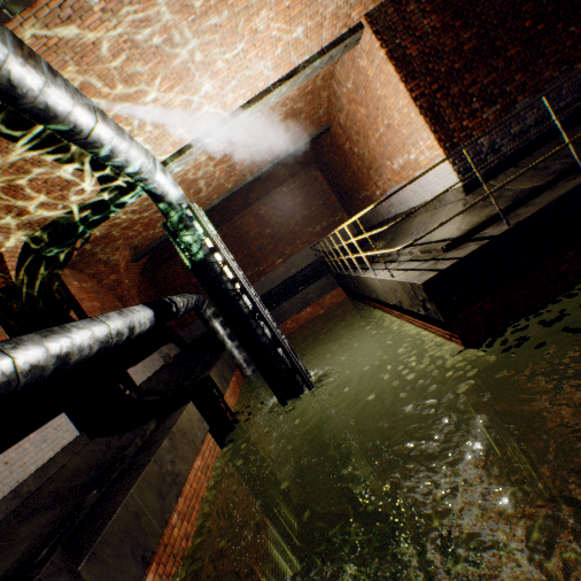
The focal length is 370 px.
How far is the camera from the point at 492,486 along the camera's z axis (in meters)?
7.30

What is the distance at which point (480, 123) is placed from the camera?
7568 millimetres

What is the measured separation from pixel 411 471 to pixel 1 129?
35.6ft

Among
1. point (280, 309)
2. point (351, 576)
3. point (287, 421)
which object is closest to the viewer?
point (351, 576)

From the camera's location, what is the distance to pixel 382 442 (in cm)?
1151

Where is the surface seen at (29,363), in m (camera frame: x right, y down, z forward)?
(-2.69, 0.75, 3.62)

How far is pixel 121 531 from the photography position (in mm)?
3858

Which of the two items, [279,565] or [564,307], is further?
[279,565]

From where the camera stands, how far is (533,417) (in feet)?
18.5

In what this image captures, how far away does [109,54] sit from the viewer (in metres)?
4.73

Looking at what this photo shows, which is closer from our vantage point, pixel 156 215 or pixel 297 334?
pixel 156 215

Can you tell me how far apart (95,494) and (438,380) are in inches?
287

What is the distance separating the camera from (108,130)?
4.97 m

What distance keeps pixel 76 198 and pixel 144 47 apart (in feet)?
10.8

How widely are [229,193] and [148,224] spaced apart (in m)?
2.87

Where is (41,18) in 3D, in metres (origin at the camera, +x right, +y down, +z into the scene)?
(-2.40, -2.60, 3.55)

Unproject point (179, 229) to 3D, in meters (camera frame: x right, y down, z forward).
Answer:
(-2.28, -1.25, 7.48)

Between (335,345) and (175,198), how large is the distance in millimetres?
10167

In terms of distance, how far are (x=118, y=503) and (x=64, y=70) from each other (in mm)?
5267

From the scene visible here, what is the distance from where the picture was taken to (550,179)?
6214 millimetres

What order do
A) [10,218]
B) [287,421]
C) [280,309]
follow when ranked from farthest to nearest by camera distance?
1. [280,309]
2. [287,421]
3. [10,218]

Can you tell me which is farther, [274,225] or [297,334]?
[274,225]

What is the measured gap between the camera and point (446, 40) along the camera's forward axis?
746 centimetres
